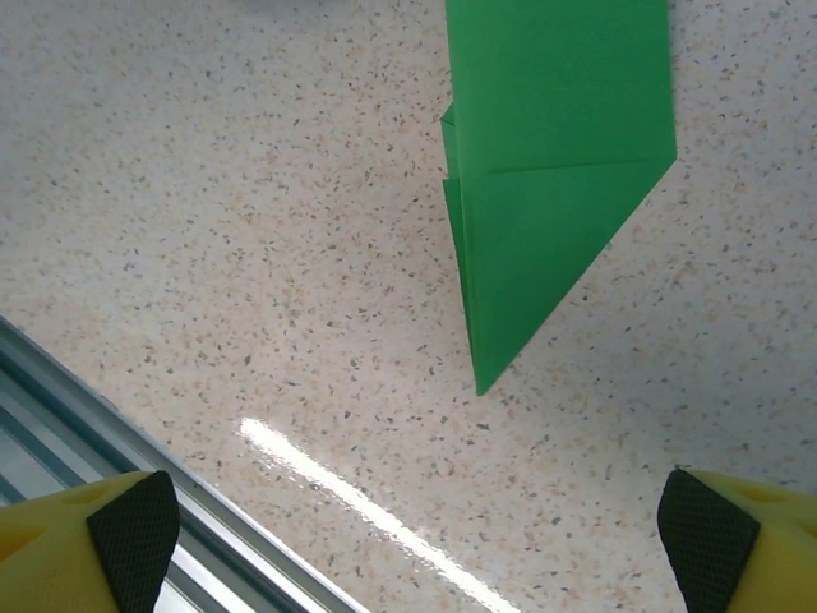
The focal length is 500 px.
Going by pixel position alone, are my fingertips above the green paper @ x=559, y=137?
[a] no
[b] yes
[a] no
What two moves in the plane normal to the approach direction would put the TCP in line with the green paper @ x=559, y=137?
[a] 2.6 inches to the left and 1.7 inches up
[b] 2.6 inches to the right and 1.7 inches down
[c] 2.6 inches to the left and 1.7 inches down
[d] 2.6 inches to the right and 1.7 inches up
[d] 2.6 inches to the right and 1.7 inches up
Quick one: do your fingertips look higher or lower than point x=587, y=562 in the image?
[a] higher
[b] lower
[a] higher
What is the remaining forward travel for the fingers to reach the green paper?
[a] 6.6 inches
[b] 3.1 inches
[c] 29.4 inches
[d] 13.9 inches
[a] 6.6 inches
